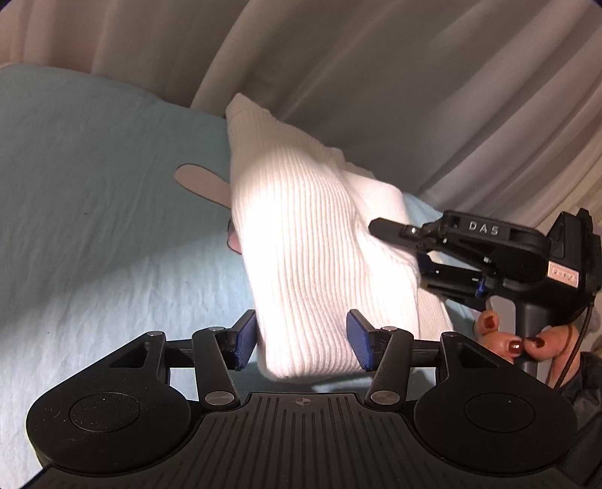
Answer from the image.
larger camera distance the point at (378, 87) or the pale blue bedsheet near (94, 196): the point at (378, 87)
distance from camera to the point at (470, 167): 20 in
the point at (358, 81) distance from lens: 14 in
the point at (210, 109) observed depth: 14 in
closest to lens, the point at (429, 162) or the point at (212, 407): the point at (212, 407)
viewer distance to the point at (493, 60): 12 in
